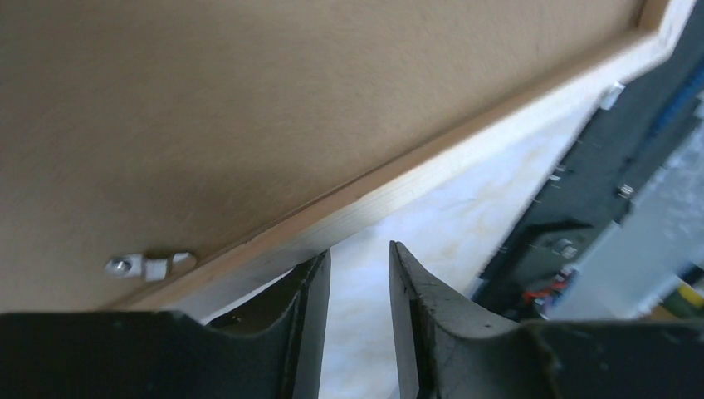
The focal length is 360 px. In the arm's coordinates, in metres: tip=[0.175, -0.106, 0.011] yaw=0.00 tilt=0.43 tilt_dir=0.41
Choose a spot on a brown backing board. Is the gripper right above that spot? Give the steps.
Brown backing board: pixel (197, 112)
Where the gripper would land: (350, 232)
Offset right in the picture ≈ -0.045 m
Offset up in the picture ≈ 0.068 m
Picture right, in the arm's axes = (cos(yaw), sin(yaw)) = (cos(0.00), sin(0.00)) = (1.000, 0.000)
Picture up, in the arm's axes = (-sin(yaw), cos(yaw)) = (0.000, 1.000)
Move = offset right · picture right + offset up · picture up = -0.045 · (1.000, 0.000) + 0.068 · (0.000, 1.000) = (-0.045, 0.068) m
Target = tip + move = (0.175, -0.106) + (-0.045, 0.068) = (0.130, -0.038) m
Length of the move = √((-0.045)² + 0.068²) = 0.082 m
Lined up (within 0.02 m)? 0.082 ≥ 0.02, so no
